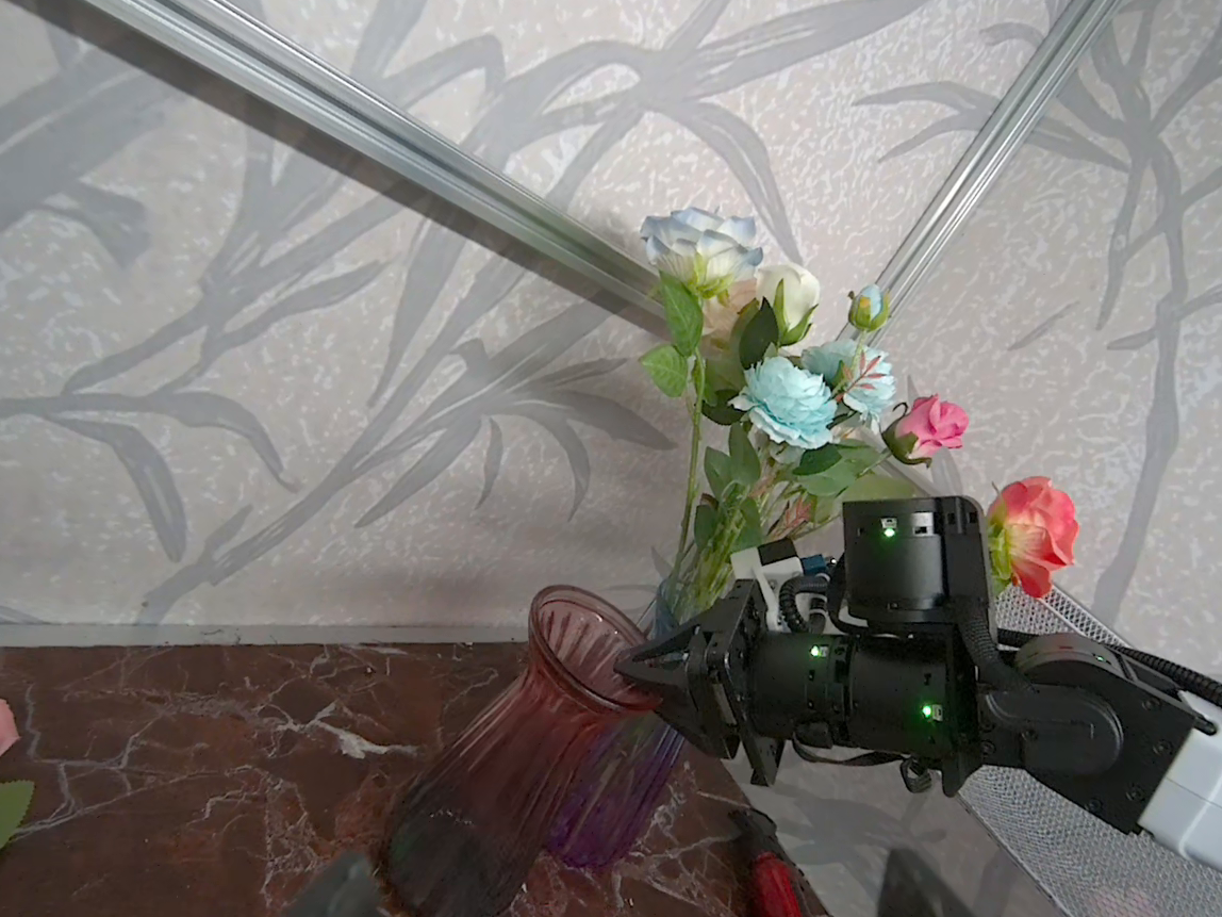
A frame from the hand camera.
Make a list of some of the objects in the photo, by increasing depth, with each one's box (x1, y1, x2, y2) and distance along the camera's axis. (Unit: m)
light blue artificial flower: [641, 209, 764, 298], 0.494 m
light blue artificial flower: [731, 356, 837, 448], 0.502 m
light blue artificial flower: [848, 283, 889, 332], 0.509 m
light blue artificial flower: [803, 340, 896, 423], 0.524 m
white artificial rose: [758, 264, 821, 342], 0.542 m
purple glass vase: [547, 578, 684, 869], 0.577 m
pink artificial rose: [885, 396, 969, 464], 0.593 m

